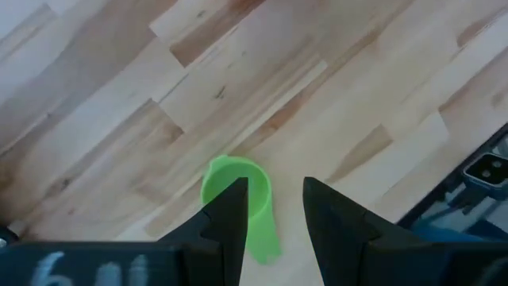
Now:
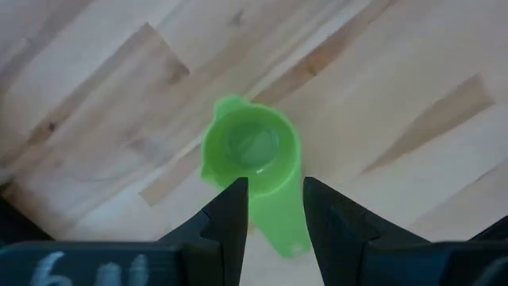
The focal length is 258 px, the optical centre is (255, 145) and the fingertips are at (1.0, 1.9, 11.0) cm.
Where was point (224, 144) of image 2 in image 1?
[215, 187]
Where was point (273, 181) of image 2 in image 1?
[252, 211]
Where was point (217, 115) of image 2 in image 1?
[212, 170]
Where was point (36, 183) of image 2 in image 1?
[52, 230]
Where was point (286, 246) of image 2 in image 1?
[263, 255]
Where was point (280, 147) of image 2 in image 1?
[255, 185]
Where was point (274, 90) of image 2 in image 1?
[247, 142]
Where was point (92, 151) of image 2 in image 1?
[102, 198]
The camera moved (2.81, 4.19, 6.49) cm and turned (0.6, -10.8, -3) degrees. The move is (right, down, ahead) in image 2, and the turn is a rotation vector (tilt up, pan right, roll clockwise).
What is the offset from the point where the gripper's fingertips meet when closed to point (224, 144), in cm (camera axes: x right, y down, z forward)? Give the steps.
Match in image 1: (215, 187)
Lens distortion: small
With the camera's turn undone = (215, 187) rotated by (-0.6, 10.8, 3) degrees = (262, 188)
Disparity in y = 188 - 144 = 44 px
Pixels from centre = 188 - 145 = 43 px
Depth = (focal length × move down - pixels from centre × move ahead) / disparity = (258 × 4.19 - 43 × 6.49) / 44 = (1081.02 - 279.07) / 44 = 801.95 / 44 = 18.2 cm
Right of the camera = (x - centre x) × depth / focal length = (224 - 255) × 18.2 / 258 = -2.2 cm
Down from the camera = (y - centre y) × depth / focal length = (144 - 145) × 18.2 / 258 = -0.1 cm
From the fingertips = (right, down, depth) - fingertips = (-2.2, -0.1, 18.2) - (1.0, 1.9, 11.0) = (-3.2, -2.0, 7.2) cm
Would closing now pinch that exact spot? no
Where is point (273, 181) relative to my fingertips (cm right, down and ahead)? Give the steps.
Match in image 1: (252, 211)
Lens distortion: small
With the camera's turn undone = (252, 211) rotated by (-0.6, 10.8, 3) degrees = (298, 216)
Disparity in y = 216 - 181 = 35 px
Pixels from centre = 216 - 145 = 71 px
Depth = (focal length × move down - pixels from centre × move ahead) / disparity = (258 × 4.19 - 71 × 6.49) / 35 = (1081.02 - 460.79) / 35 = 620.23 / 35 = 17.7 cm
Right of the camera = (x - centre x) × depth / focal length = (273 - 255) × 17.7 / 258 = 1.2 cm
Down from the camera = (y - centre y) × depth / focal length = (181 - 145) × 17.7 / 258 = 2.5 cm
From the fingertips = (right, down, depth) - fingertips = (1.2, 2.5, 17.7) - (1.0, 1.9, 11.0) = (0.2, 0.6, 6.7) cm
Would closing now pinch that exact spot? no
